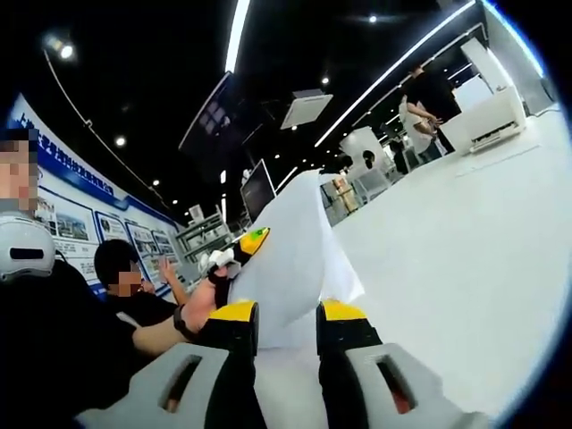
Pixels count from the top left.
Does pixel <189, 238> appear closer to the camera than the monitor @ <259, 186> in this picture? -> No.
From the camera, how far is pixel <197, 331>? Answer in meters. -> Maybe 0.246 meters.
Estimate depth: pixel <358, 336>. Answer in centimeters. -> Roughly 6.2 centimeters.
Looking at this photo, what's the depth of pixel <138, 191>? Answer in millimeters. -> It's roughly 2795 millimeters from the lens.
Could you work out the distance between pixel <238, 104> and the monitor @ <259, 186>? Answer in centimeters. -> Best guess: 40.4 centimeters.
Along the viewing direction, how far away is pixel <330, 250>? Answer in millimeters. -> Roughly 179 millimeters.
